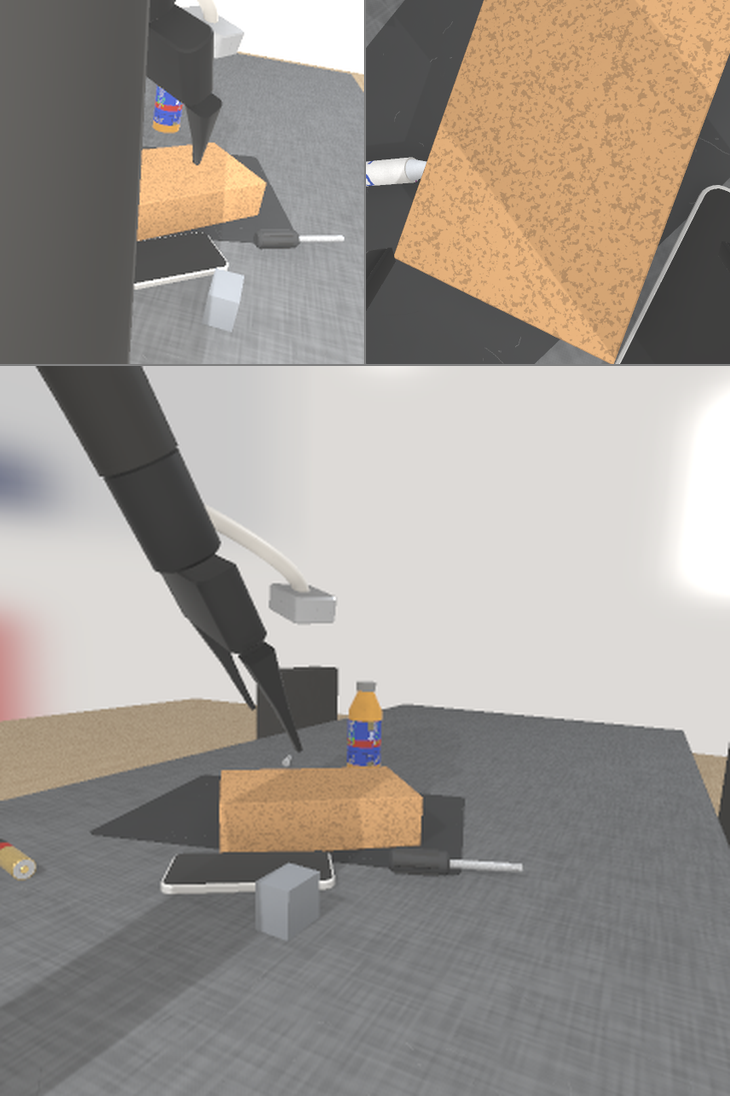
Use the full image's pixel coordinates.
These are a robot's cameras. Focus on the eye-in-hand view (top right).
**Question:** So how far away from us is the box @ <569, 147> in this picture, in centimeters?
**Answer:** approx. 17.7 cm

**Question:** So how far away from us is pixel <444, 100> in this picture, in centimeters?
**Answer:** approx. 25.8 cm

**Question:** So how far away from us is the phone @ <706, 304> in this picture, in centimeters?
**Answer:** approx. 19.4 cm

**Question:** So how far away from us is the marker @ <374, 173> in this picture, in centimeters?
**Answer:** approx. 24.8 cm

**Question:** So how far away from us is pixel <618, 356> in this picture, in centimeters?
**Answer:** approx. 20.8 cm

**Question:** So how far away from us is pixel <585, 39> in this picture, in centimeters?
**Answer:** approx. 17.8 cm

